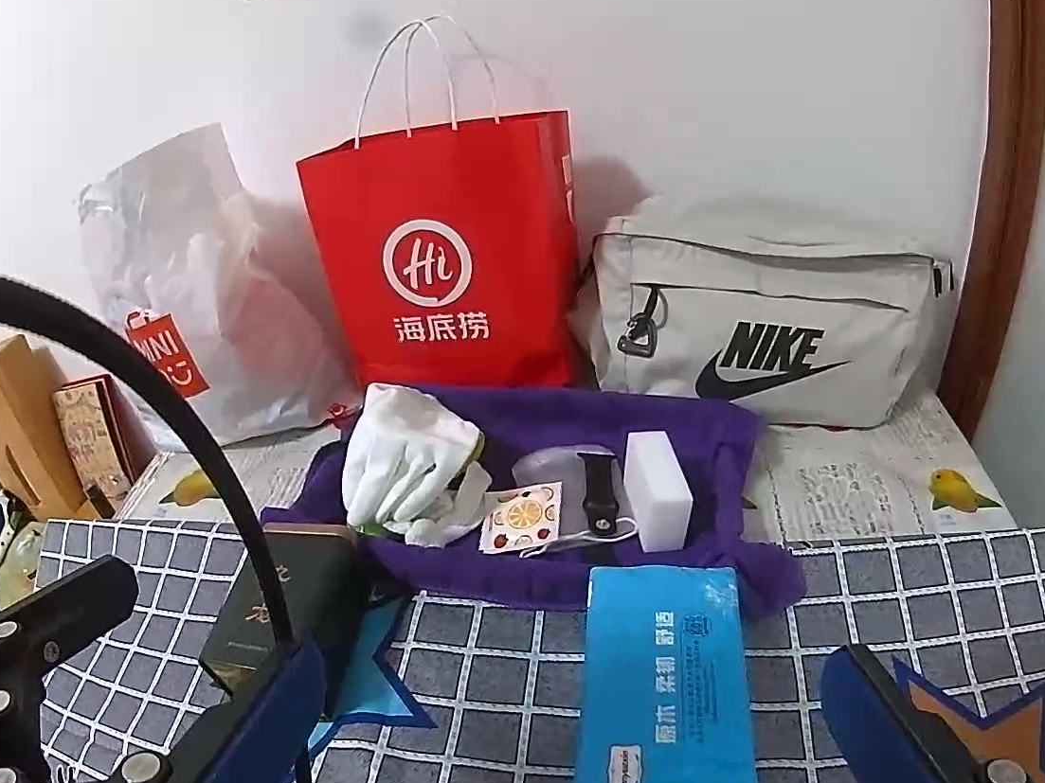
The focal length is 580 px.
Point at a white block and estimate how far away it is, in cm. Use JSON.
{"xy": [658, 494], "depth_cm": 38.7}
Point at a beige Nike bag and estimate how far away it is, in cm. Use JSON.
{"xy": [785, 311], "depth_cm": 47.6}
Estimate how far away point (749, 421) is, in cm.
47.0
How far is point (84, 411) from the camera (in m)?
0.722
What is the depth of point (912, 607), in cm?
35.3
